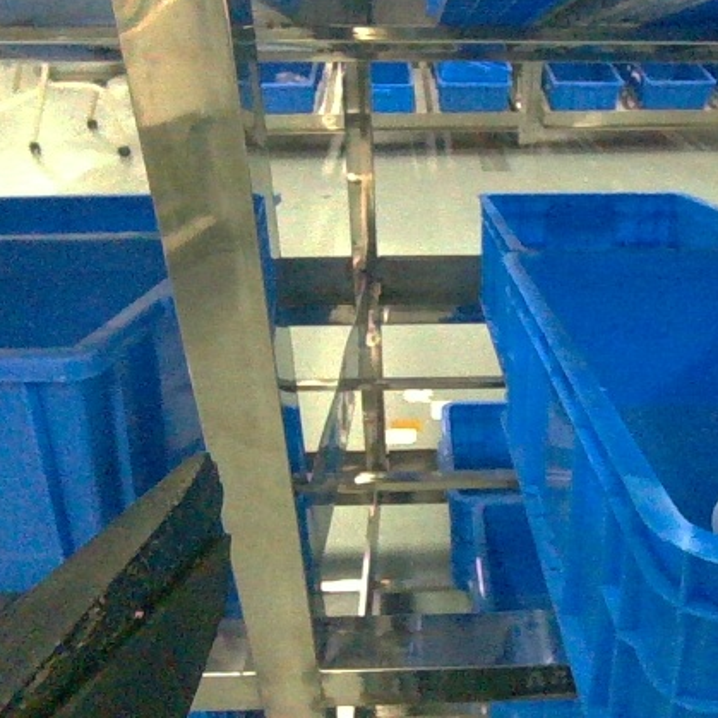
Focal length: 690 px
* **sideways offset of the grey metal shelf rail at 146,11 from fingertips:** 0.107 m to the left
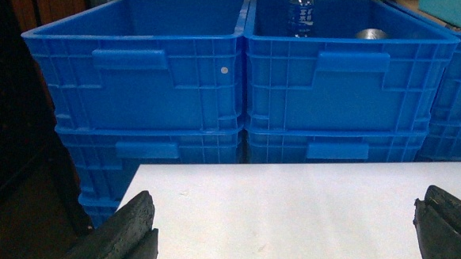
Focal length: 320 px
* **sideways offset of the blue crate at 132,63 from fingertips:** 0.186 m to the left
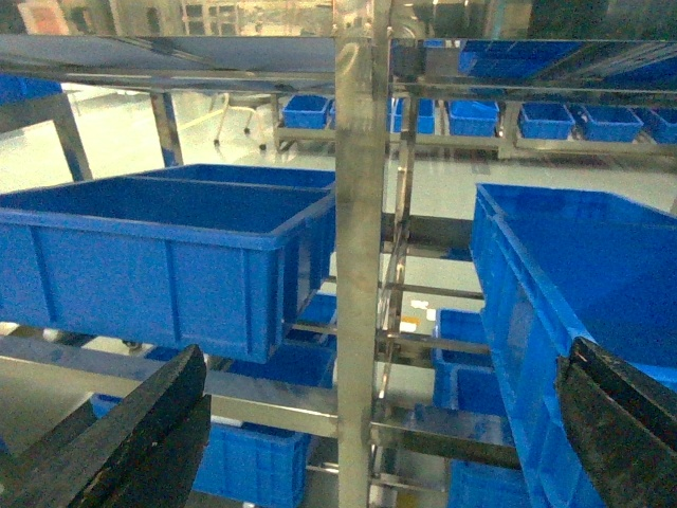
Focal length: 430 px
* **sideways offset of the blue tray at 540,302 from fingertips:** 0.168 m to the right
